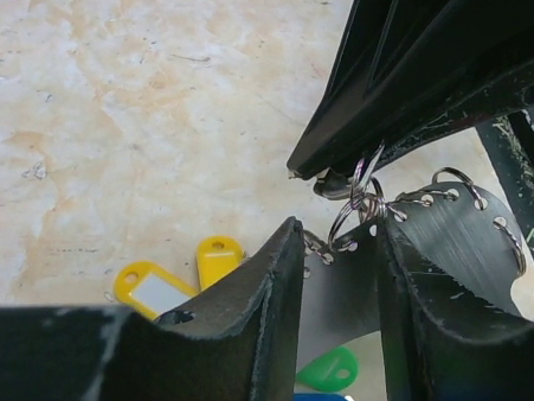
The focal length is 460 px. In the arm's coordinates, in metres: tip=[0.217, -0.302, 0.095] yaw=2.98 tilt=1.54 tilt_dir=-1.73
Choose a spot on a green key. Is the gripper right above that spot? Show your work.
Green key: at (333, 371)
Spot straight below the gripper: (339, 237)
Gap right in the picture ≈ 0.002 m
Gap up in the picture ≈ -0.022 m
Picture right, in the arm's axes = (cos(yaw), sin(yaw)) = (cos(2.98), sin(2.98)) = (-0.987, 0.161)
Picture up, in the arm's axes = (-sin(yaw), cos(yaw)) = (-0.161, -0.987)
Move = gap right × picture right + gap up × picture up = 0.002 × (-0.987, 0.161) + (-0.022) × (-0.161, -0.987) = (0.002, 0.022) m
New position = tip + move = (0.217, -0.302) + (0.002, 0.022) = (0.219, -0.280) m
Length of the move = √(0.002² + 0.022²) = 0.022 m
Lined up (within 0.02 m)? 0.022 ≥ 0.02, so no
